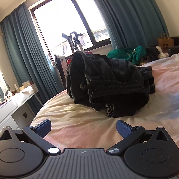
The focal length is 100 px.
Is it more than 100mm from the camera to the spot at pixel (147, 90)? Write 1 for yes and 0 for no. 1
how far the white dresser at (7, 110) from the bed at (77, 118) 1081mm
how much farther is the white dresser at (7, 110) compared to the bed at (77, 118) 554mm
